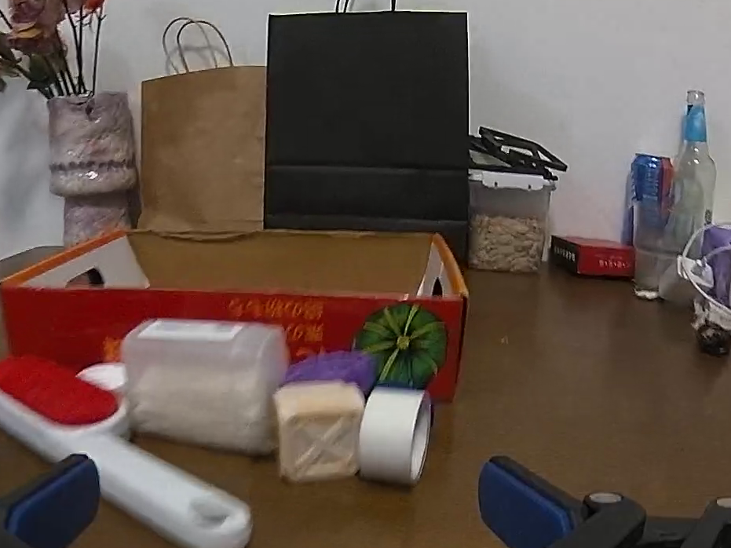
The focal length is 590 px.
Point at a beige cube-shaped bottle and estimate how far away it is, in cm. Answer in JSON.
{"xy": [317, 431], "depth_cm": 28.2}
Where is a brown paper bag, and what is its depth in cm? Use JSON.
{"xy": [203, 148], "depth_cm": 77.6}
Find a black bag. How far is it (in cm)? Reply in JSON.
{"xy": [368, 117], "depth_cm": 67.3}
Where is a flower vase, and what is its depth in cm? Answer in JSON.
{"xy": [89, 164], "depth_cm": 77.0}
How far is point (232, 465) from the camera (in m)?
0.30
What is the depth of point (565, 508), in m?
0.10
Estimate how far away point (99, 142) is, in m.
0.77
